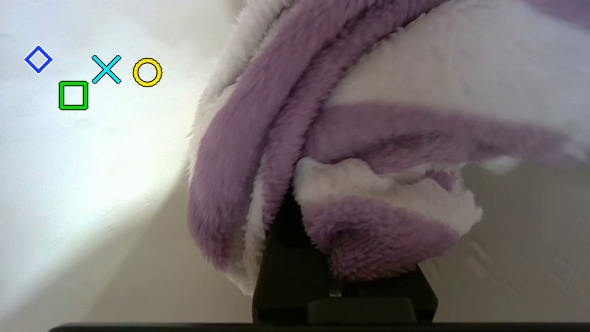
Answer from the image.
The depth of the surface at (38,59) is fourteen centimetres.
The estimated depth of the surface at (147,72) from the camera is fifteen centimetres.
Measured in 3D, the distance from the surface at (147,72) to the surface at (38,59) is five centimetres.
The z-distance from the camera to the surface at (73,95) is fifteen centimetres.
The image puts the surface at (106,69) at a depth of fifteen centimetres.
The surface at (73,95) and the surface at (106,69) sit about two centimetres from each other.
